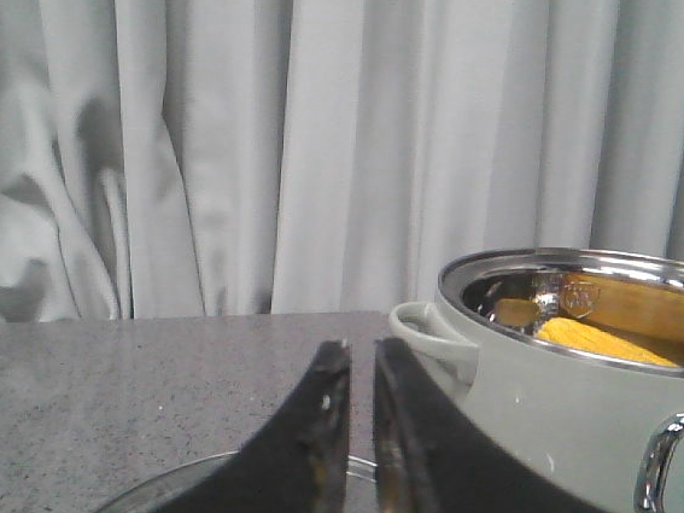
is pixel (x=335, y=47) nearer to camera compared to pixel (x=624, y=443)
A: Yes B: No
Answer: B
From this vantage point, how far off is pixel (x=346, y=168)?
A: 66.6 centimeters B: 12.5 centimeters C: 38.1 centimeters D: 21.8 centimeters
Answer: A
How far back from the lens is pixel (x=297, y=220)?
A: 212.8 centimeters B: 376.2 centimeters C: 68.1 centimeters D: 120.4 centimeters
Answer: C
What's the length of the vector from pixel (x=335, y=47) to pixel (x=48, y=273)?
A: 39.1 centimeters B: 8.3 centimeters C: 84.7 centimeters D: 18.0 centimeters
Answer: A
